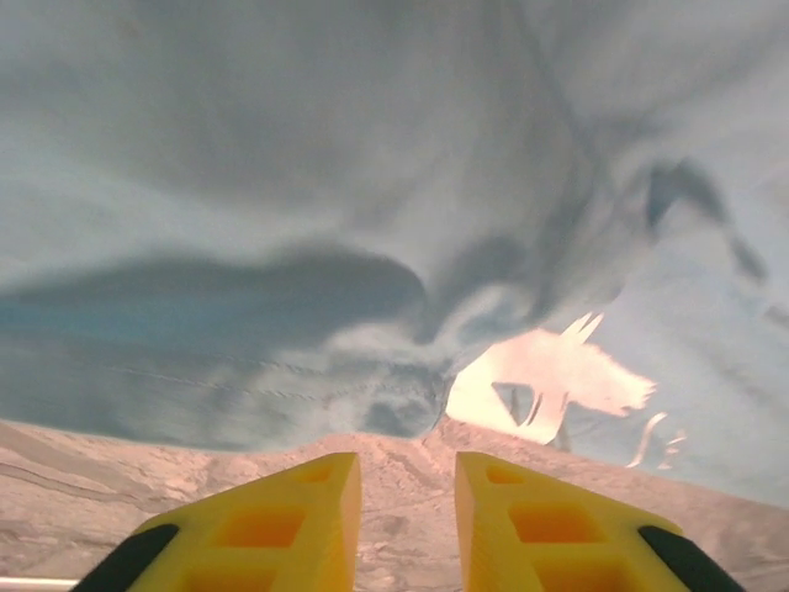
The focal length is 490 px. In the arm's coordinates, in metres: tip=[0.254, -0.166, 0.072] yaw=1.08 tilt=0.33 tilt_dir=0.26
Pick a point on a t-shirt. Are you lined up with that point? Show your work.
T-shirt: pixel (310, 222)
Spot straight below the gripper: (359, 288)
Error right in the image ≈ -0.011 m
Error up in the image ≈ 0.023 m
Image right, in the arm's axes = (cos(yaw), sin(yaw)) = (cos(1.08), sin(1.08)) = (0.471, 0.882)
Image up, in the arm's axes = (-sin(yaw), cos(yaw)) = (-0.882, 0.471)
Move = error right × image right + error up × image up = -0.011 × (0.471, 0.882) + 0.023 × (-0.882, 0.471) = (-0.025, 0.001) m
New position = tip + move = (0.254, -0.166) + (-0.025, 0.001) = (0.229, -0.165) m
Distance to move = √((-0.025)² + 0.001²) = 0.025 m
Lined up (within 0.02 m)? 0.025 ≥ 0.02, so no
